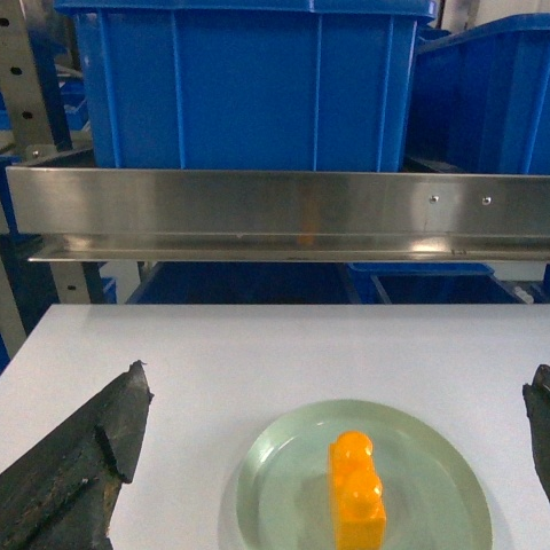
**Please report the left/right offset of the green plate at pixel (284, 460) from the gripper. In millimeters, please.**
Left by 15 mm.

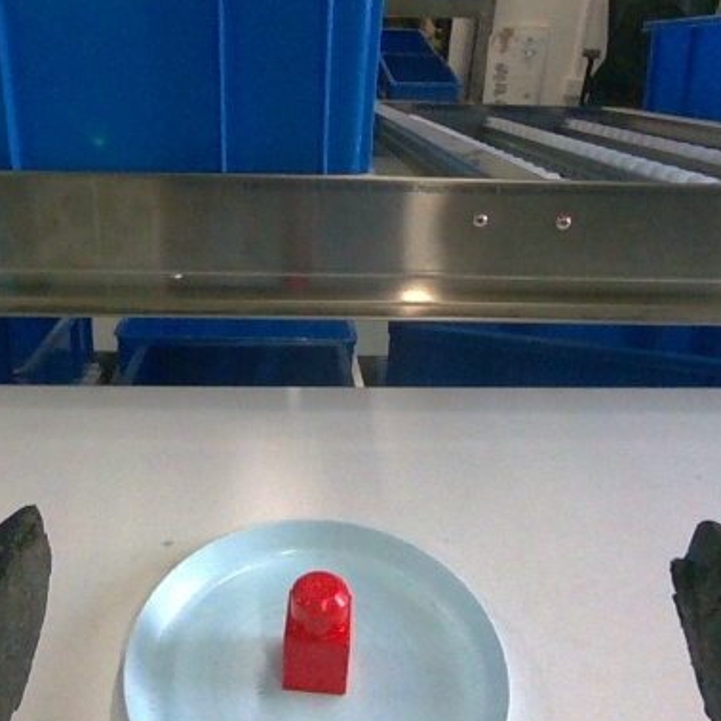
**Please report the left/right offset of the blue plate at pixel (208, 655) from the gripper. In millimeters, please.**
Left by 55 mm.

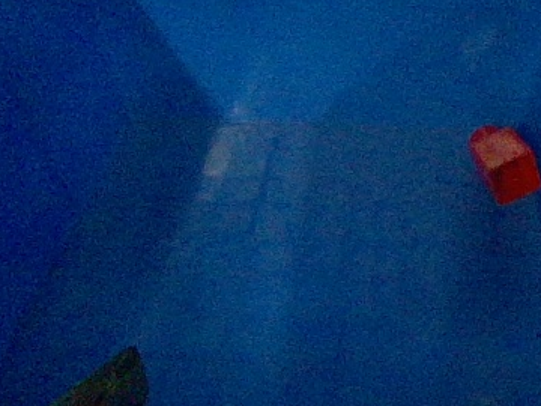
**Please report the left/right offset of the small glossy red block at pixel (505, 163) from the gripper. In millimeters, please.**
Right by 95 mm.

